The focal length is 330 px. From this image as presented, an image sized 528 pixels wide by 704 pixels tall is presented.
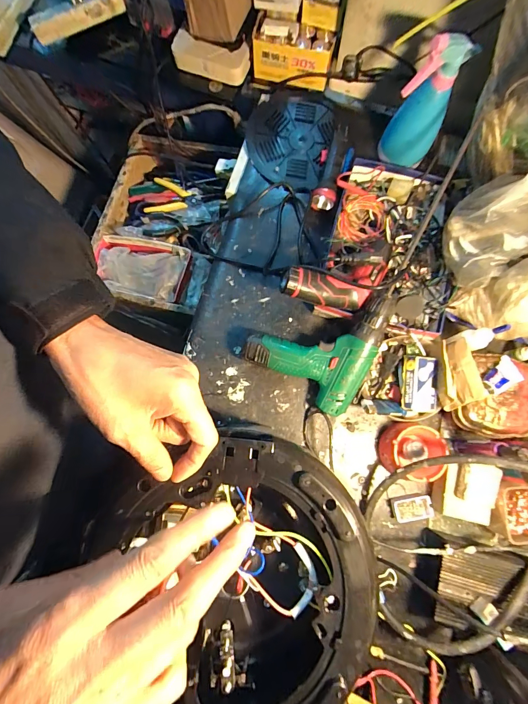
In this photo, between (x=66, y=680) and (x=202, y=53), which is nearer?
(x=66, y=680)

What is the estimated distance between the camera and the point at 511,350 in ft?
1.686

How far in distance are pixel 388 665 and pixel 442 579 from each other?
156 millimetres

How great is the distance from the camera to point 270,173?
593mm

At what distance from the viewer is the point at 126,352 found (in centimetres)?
24.1

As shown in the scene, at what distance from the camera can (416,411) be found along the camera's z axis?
1.590ft

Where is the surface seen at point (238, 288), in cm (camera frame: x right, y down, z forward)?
(-4.3, -10.7, 56.3)

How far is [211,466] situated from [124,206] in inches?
27.06

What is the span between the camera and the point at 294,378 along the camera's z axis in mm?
524

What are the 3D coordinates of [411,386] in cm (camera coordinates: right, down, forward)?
(21.8, 5.2, 48.0)

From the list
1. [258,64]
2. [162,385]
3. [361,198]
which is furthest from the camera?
[258,64]

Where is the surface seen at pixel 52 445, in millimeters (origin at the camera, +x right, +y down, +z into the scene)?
(-218, 97, 342)

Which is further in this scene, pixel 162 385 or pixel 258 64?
pixel 258 64

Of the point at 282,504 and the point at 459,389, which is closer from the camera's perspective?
the point at 282,504

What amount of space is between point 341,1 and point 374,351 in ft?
1.897

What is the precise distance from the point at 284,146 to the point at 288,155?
0.058ft

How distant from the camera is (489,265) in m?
0.455

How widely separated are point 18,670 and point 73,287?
209mm

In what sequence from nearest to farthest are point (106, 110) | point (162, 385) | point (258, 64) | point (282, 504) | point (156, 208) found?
point (162, 385), point (282, 504), point (258, 64), point (156, 208), point (106, 110)

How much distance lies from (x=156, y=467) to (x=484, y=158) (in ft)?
2.012

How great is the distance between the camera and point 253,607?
13.33 inches

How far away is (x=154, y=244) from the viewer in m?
0.692

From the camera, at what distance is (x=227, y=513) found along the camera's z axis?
19.9cm
